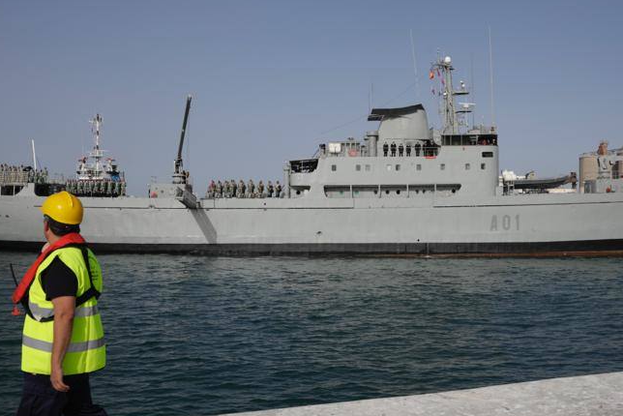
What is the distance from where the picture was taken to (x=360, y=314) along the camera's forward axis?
15.9 metres

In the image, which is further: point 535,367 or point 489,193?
point 489,193

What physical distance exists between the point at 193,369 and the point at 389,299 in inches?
356

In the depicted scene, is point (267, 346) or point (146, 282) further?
point (146, 282)

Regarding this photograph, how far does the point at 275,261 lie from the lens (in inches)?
1191

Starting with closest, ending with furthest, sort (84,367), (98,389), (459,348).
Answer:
(84,367) < (98,389) < (459,348)

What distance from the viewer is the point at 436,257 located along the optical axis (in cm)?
3022

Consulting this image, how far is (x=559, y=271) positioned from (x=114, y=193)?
2652 centimetres

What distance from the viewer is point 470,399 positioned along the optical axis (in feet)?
14.5

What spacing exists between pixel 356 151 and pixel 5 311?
830 inches

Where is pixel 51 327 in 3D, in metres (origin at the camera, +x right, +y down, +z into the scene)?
(-1.49, 0.69, 3.28)

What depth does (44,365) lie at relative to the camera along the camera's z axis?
3.24 meters

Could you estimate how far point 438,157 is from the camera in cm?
3195

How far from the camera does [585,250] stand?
29.3m

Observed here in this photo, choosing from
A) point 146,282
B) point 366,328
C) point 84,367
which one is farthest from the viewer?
point 146,282

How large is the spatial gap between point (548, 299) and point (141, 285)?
48.8 ft

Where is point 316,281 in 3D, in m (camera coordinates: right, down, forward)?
(0.25, 3.02, 22.82)

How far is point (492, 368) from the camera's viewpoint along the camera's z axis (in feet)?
34.2

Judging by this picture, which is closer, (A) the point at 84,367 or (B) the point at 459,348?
(A) the point at 84,367

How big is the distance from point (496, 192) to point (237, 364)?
81.0 ft

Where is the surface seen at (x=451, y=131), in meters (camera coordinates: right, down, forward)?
(8.85, -4.84, 34.51)

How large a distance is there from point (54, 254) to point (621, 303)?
17920mm

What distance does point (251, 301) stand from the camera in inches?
723
